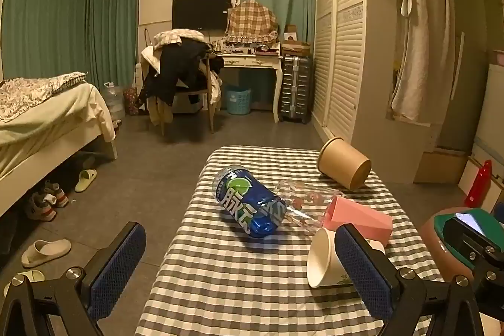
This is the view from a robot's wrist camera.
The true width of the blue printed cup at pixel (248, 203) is 0.06 m.
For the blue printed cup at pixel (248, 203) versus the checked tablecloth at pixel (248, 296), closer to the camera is the checked tablecloth.
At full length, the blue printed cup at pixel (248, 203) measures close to 0.12 m.
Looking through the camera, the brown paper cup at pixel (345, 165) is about 0.40 m away.
